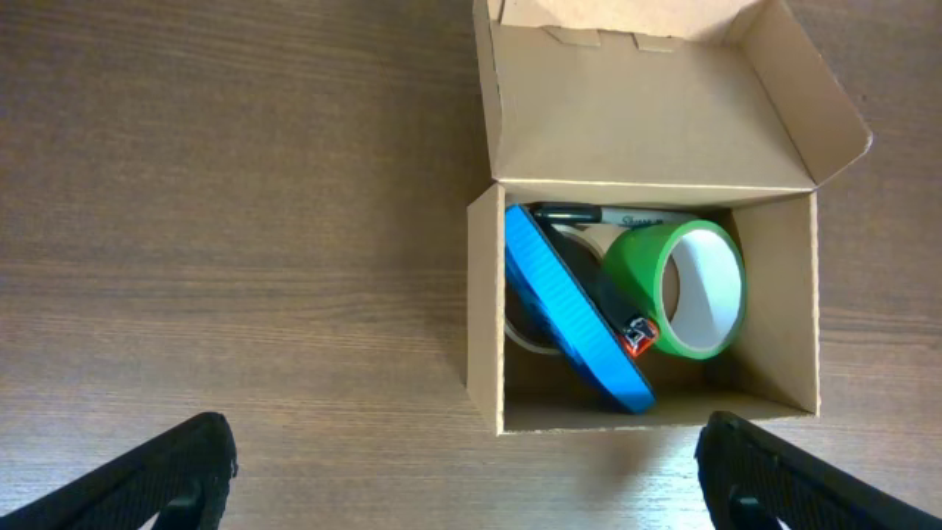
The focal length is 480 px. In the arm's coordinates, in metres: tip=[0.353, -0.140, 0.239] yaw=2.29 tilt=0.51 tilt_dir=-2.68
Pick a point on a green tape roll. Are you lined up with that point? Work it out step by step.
Green tape roll: pixel (698, 333)
Going straight down, the gripper lands at: (419, 325)
Error right in the picture ≈ 0.189 m
Error up in the picture ≈ -0.002 m
Picture right, in the arm's axes = (cos(yaw), sin(yaw)) = (cos(2.29), sin(2.29)) = (-0.659, 0.752)
Picture up, in the arm's axes = (-sin(yaw), cos(yaw)) = (-0.752, -0.659)
Move = error right * picture right + error up * picture up = 0.189 * (-0.659, 0.752) + (-0.002) * (-0.752, -0.659) = (-0.123, 0.143) m
Target = tip + move = (0.353, -0.140) + (-0.123, 0.143) = (0.230, 0.003) m
Length of the move = sqrt((-0.123)^2 + 0.143^2) = 0.189 m
Lined up (within 0.02 m)? 0.189 >= 0.02, so no
